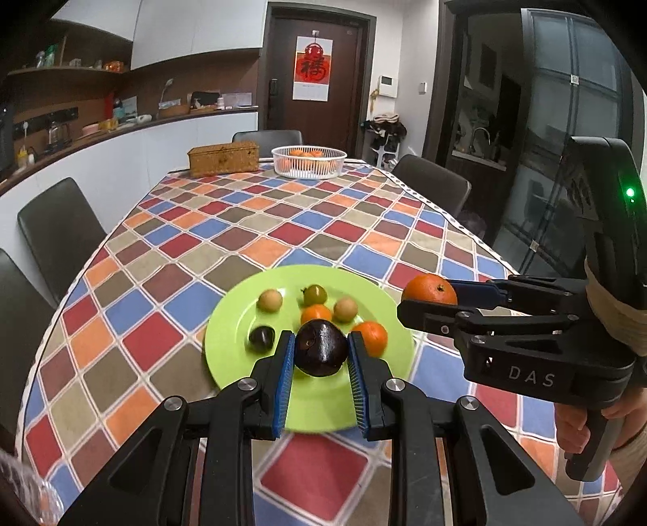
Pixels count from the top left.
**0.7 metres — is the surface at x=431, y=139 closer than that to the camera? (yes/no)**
No

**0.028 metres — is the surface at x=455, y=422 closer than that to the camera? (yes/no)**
No

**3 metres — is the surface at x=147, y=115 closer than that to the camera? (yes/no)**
Yes

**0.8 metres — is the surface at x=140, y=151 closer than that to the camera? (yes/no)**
No

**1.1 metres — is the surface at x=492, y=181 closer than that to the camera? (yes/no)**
No

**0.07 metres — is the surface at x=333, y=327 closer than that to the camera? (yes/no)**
No

